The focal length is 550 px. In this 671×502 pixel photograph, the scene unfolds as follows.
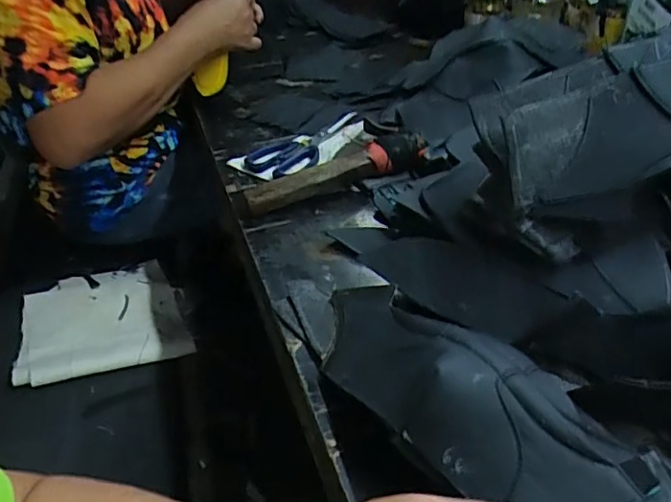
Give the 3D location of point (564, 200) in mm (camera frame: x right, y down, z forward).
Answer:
(167, -37, 401)

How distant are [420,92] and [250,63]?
384mm

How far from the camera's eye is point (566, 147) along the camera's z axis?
39.8cm

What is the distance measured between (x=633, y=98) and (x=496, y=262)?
0.15m

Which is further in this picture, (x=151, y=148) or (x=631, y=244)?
(x=151, y=148)

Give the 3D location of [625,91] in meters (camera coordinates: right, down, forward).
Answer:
(0.205, -0.113, 0.387)

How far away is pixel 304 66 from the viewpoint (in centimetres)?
86.2

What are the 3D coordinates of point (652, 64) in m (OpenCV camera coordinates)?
(0.219, -0.129, 0.378)

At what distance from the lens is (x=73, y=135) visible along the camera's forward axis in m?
0.68

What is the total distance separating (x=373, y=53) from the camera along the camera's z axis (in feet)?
2.91

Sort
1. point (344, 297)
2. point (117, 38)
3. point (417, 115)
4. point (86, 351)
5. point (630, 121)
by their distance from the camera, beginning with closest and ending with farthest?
point (630, 121) < point (344, 297) < point (417, 115) < point (86, 351) < point (117, 38)

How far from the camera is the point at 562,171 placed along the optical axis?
400 millimetres

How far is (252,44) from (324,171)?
1.111 feet

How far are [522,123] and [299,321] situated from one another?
0.24 m

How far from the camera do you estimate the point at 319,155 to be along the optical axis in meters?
0.68

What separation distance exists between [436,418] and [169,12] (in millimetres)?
1057

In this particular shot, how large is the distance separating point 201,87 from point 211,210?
20.3 centimetres

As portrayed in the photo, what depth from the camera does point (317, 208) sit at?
0.61 metres

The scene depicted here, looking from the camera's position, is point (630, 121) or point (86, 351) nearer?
point (630, 121)

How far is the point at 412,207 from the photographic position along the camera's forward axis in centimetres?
47.7

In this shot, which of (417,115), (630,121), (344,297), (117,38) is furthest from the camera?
(117,38)

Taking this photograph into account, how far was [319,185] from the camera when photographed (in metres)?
0.61

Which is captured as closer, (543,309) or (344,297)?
(543,309)
